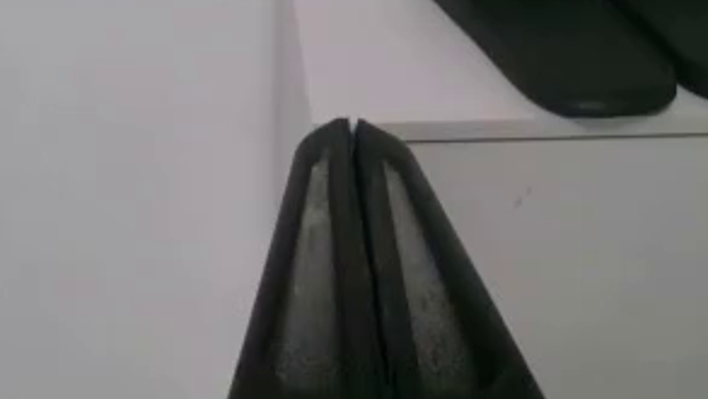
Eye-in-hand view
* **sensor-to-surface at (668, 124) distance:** 13in
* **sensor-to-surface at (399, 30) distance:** 14in
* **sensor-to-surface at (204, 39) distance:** 22in
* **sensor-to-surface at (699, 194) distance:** 14in
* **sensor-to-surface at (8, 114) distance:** 23in
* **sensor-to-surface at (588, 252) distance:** 14in
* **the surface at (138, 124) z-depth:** 23in
